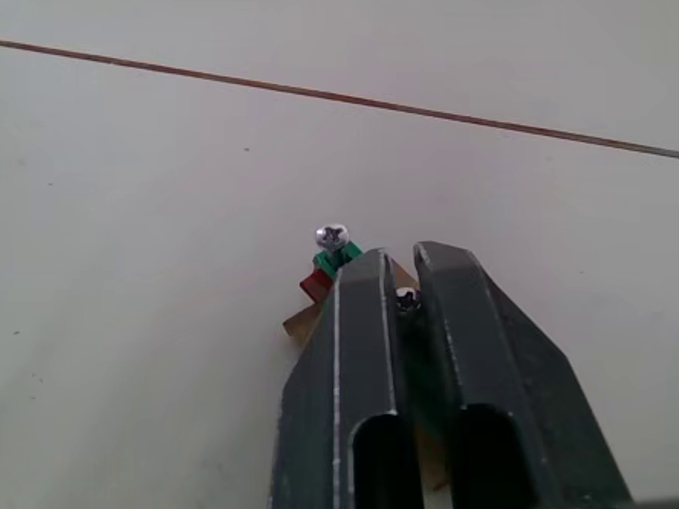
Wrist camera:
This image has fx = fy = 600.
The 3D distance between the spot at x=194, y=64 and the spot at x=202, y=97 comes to 1.6 cm.
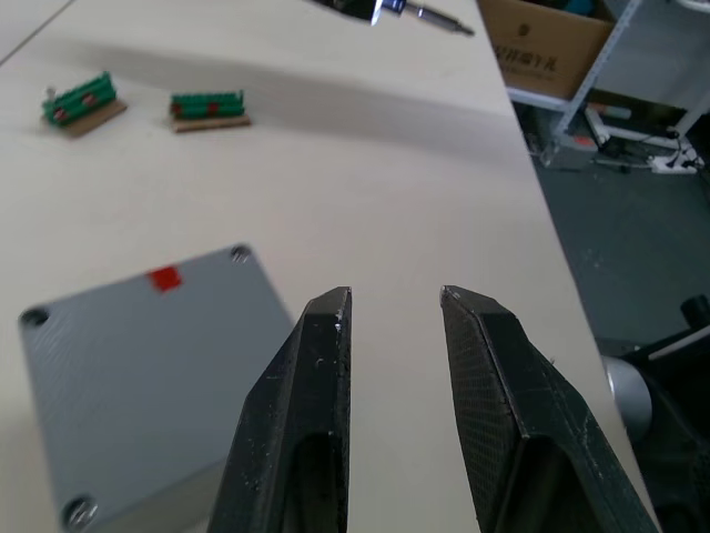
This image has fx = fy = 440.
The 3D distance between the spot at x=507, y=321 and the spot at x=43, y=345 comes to 12.6 cm.
